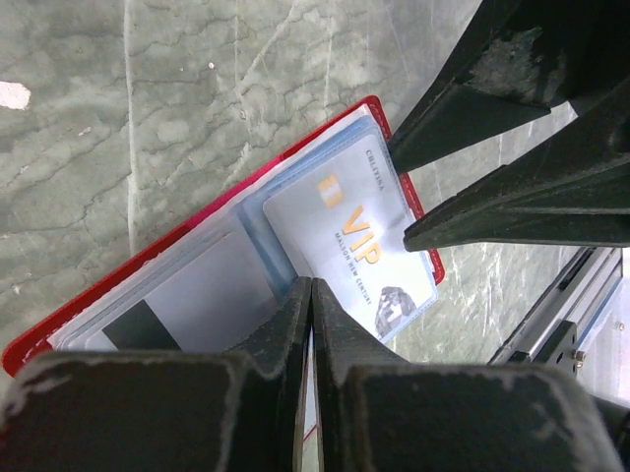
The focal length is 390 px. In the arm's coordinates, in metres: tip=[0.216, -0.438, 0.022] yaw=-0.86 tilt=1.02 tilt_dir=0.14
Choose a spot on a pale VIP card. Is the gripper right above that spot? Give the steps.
Pale VIP card: pixel (340, 220)
Going straight down, the gripper lands at: (301, 283)
Error right in the picture ≈ 0.009 m
Error up in the picture ≈ 0.025 m
Picture right, in the arm's axes = (cos(yaw), sin(yaw)) = (cos(-0.86), sin(-0.86)) = (0.652, -0.758)
Picture up, in the arm's axes = (-sin(yaw), cos(yaw)) = (0.758, 0.652)
Move = error right · picture right + error up · picture up = 0.009 · (0.652, -0.758) + 0.025 · (0.758, 0.652) = (0.025, 0.009) m
New position = tip + move = (0.216, -0.438) + (0.025, 0.009) = (0.241, -0.429) m
Distance to move = √(0.025² + 0.009²) = 0.027 m
Lined up (within 0.02 m)? 0.027 ≥ 0.02, so no
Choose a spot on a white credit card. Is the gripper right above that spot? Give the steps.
White credit card: pixel (211, 304)
Going straight down, the gripper lands at: (301, 283)
Error right in the picture ≈ -0.043 m
Error up in the picture ≈ -0.001 m
Picture right, in the arm's axes = (cos(yaw), sin(yaw)) = (cos(-0.86), sin(-0.86)) = (0.652, -0.758)
Picture up, in the arm's axes = (-sin(yaw), cos(yaw)) = (0.758, 0.652)
Move = error right · picture right + error up · picture up = -0.043 · (0.652, -0.758) + (-0.001) · (0.758, 0.652) = (-0.029, 0.032) m
New position = tip + move = (0.216, -0.438) + (-0.029, 0.032) = (0.187, -0.406) m
Distance to move = √((-0.029)² + 0.032²) = 0.043 m
Lined up (within 0.02 m)? 0.043 ≥ 0.02, so no
